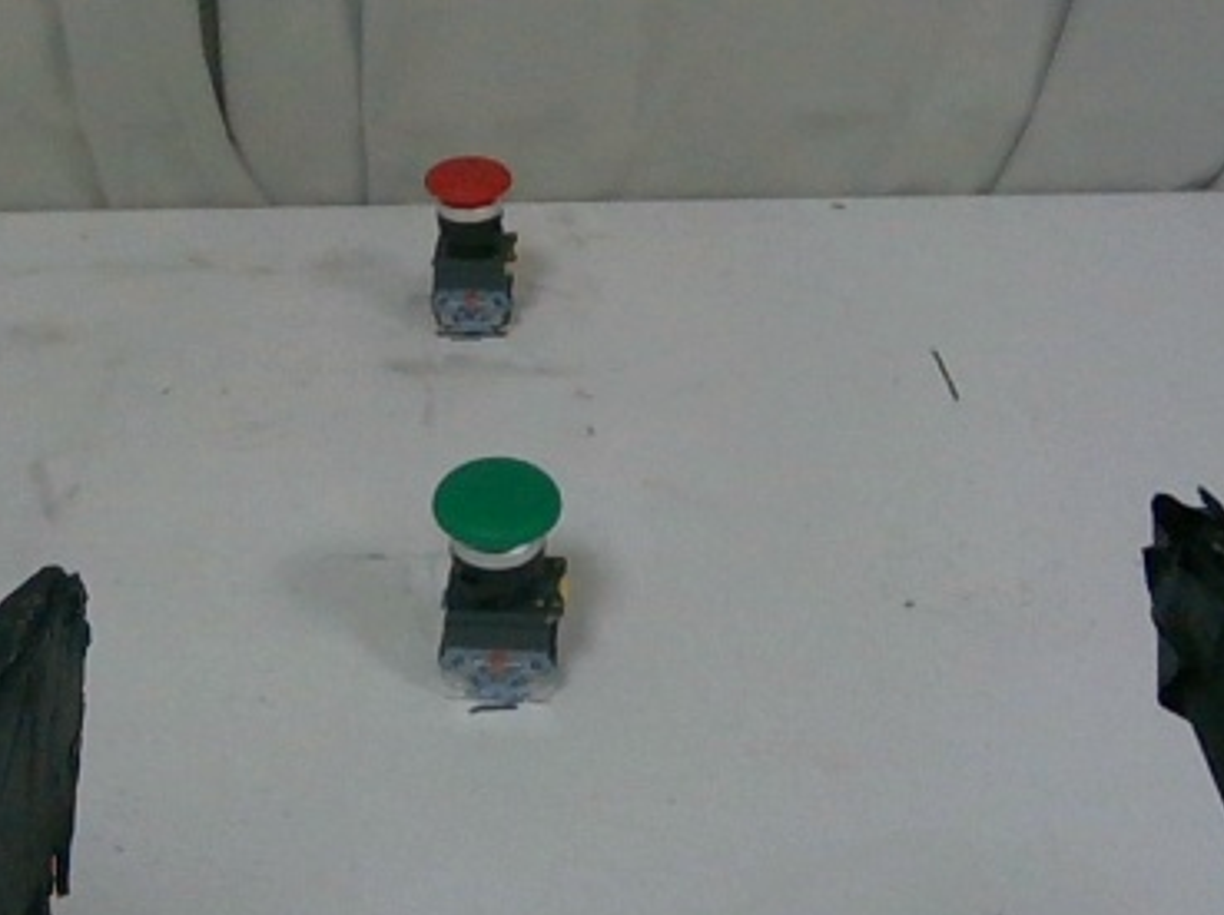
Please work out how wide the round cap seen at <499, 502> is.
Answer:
About 38 mm, judging by the image.
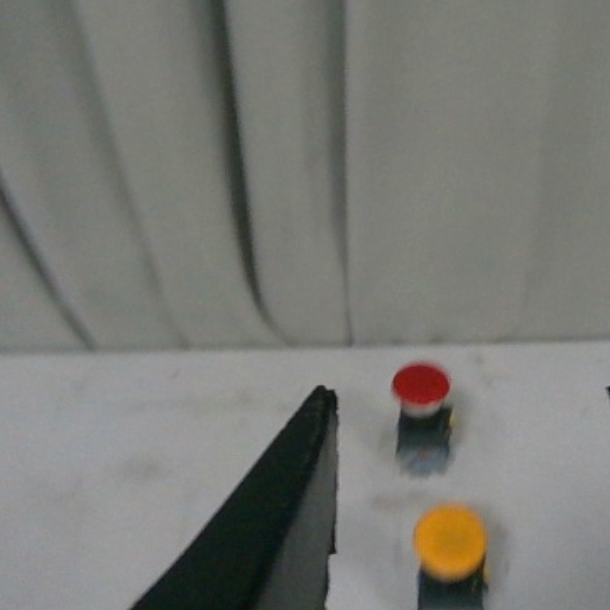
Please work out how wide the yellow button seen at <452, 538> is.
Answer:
About 36 mm, judging by the image.
